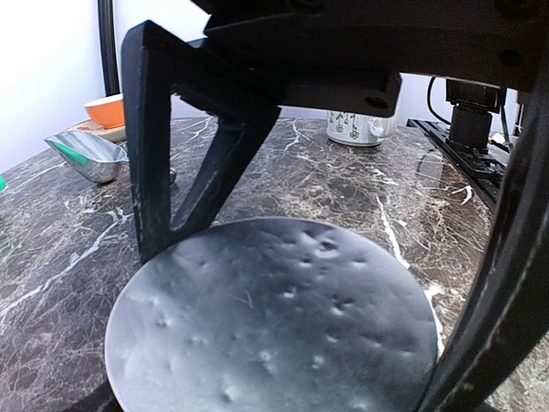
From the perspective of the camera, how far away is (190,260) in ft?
0.270

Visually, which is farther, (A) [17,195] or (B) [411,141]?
(B) [411,141]

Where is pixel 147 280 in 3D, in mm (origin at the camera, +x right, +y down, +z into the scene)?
(-34, 20, 76)

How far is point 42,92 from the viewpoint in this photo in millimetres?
466

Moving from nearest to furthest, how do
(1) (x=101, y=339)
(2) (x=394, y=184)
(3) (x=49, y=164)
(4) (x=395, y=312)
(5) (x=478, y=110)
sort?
1. (4) (x=395, y=312)
2. (1) (x=101, y=339)
3. (2) (x=394, y=184)
4. (5) (x=478, y=110)
5. (3) (x=49, y=164)

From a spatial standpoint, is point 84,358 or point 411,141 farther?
point 411,141

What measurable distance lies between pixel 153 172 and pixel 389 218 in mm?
195

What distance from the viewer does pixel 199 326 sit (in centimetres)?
6.3

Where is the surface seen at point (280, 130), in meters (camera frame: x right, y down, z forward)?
(0.019, -0.124, 0.467)

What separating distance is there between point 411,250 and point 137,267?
185mm

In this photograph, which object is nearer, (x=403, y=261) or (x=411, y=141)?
(x=403, y=261)

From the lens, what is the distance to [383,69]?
2.91 inches

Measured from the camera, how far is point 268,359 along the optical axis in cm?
5.5

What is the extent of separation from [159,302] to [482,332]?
2.73 inches

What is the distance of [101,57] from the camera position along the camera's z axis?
62.1 centimetres

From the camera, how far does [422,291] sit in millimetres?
67

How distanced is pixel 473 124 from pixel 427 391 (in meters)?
0.412

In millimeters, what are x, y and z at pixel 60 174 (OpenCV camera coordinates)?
(-293, -45, 343)

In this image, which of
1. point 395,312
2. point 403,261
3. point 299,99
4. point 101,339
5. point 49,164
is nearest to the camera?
point 395,312

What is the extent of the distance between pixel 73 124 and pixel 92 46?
210 millimetres

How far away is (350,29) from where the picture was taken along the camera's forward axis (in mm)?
60

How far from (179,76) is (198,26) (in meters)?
0.632

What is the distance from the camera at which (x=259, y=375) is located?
52 mm
